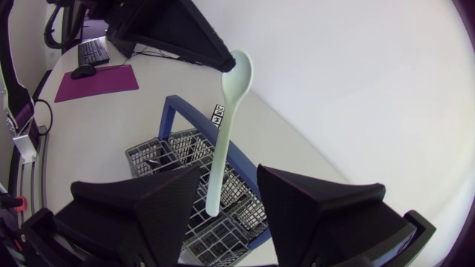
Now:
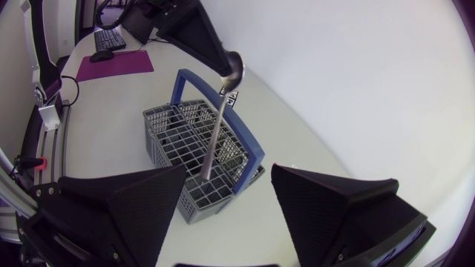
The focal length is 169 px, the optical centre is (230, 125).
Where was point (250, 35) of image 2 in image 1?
[242, 46]
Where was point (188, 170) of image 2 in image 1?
[191, 230]
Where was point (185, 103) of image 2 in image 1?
[177, 135]
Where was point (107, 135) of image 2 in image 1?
[89, 170]
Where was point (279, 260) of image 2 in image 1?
out of view
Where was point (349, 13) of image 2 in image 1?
[350, 20]
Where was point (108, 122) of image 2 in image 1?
[89, 153]
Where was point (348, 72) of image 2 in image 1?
[350, 83]
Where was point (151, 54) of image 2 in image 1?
[136, 69]
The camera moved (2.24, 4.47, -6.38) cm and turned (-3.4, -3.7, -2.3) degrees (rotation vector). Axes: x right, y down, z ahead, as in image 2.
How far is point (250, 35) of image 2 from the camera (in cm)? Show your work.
Match in image 1: (242, 46)
Lens distortion: too large to triangulate
Depth ≈ 90.0 cm
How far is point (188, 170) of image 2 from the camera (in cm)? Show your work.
Match in image 1: (191, 230)
Lens distortion: too large to triangulate
Depth ≈ 24.5 cm
